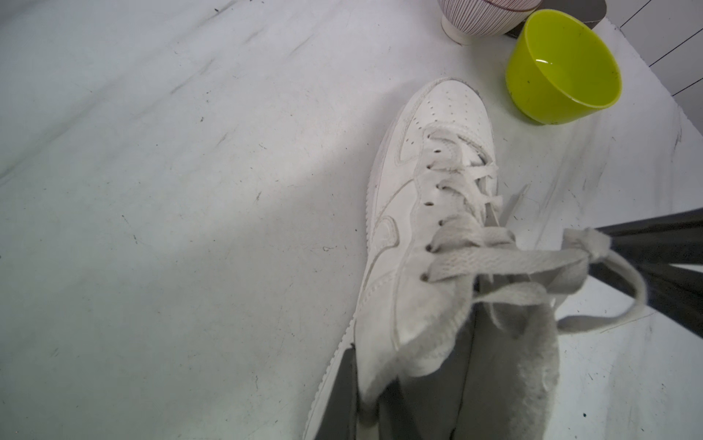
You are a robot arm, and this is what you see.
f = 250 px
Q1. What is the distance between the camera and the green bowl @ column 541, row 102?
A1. roughly 24 cm

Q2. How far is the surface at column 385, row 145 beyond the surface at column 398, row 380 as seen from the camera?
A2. roughly 9 cm

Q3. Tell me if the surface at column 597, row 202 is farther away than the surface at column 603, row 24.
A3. nope

